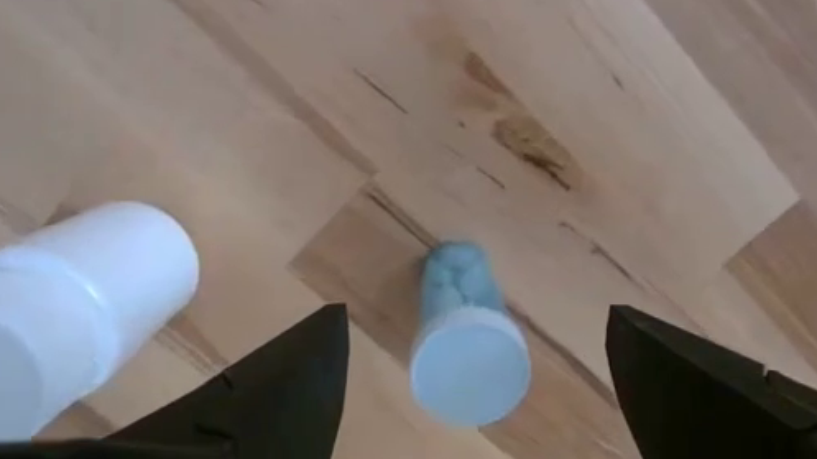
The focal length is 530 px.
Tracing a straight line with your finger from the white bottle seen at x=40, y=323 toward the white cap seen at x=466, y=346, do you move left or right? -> right
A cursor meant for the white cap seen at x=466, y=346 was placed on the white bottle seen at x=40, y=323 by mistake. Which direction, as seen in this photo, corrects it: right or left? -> right
